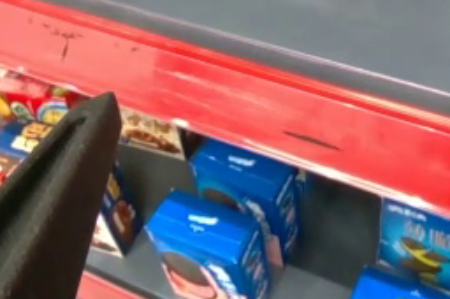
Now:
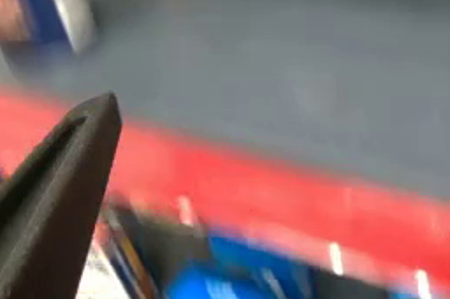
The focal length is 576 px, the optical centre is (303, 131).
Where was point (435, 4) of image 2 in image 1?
out of view
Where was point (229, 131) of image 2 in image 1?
[216, 22]
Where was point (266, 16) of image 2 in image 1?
out of view
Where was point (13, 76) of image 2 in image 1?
out of view
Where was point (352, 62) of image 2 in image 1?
out of view
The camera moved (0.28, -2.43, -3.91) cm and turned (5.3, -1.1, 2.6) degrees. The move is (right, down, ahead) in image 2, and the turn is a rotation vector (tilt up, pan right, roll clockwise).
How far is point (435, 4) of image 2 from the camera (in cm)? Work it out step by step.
Same point in image 1: out of view, so can't triangulate
Estimated depth: about 37.8 cm
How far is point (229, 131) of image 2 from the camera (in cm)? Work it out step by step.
Same point in image 1: (216, 22)
Lens distortion: small
Without the rotation = (216, 22) rotated by (-5.3, 1.1, -2.6) degrees = (225, 80)
Shift in y = 80 - 131 = -51 px
Pixels from centre = 80 - 131 = -51 px
Depth = (focal length * move down - pixels from centre * move ahead) / shift = (576 * (-2.43) - (-51) * (-3.91)) / (-51) = (-1399.68 - 199.41) / (-51) = -1599.09 / (-51) = 31.4 cm
